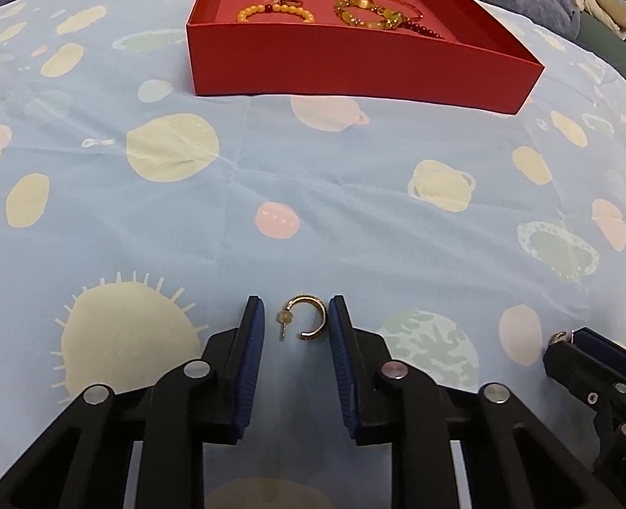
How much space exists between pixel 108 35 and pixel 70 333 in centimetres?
25.6

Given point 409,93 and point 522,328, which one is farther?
point 409,93

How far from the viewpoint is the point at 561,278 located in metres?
0.155

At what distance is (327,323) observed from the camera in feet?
0.427

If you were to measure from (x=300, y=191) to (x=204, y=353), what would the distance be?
9.1 cm

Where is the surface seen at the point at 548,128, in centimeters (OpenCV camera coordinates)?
(20.2, -9.9, 22.2)

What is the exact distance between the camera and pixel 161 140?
0.161 meters

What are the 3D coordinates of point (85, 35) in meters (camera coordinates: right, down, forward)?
(-0.208, -0.196, 0.209)

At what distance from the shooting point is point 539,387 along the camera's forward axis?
0.127 m

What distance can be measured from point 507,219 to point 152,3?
36.3cm

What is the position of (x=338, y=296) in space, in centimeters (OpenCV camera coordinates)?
(0.9, 1.6, 12.5)

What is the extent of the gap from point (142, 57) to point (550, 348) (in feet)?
1.028

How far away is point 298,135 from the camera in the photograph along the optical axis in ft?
0.570

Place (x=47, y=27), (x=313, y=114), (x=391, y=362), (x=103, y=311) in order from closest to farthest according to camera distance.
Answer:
(x=391, y=362) < (x=103, y=311) < (x=313, y=114) < (x=47, y=27)

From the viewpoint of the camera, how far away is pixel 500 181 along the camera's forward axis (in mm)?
181

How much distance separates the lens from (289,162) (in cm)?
16.5

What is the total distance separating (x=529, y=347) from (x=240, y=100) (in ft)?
0.675

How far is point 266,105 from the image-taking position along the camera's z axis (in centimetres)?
18.2

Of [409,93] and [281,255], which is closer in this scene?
[281,255]

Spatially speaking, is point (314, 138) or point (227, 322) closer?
point (227, 322)

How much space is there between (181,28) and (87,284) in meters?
0.221

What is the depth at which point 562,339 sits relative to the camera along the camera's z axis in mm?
129

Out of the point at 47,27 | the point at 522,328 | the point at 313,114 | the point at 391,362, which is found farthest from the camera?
the point at 47,27
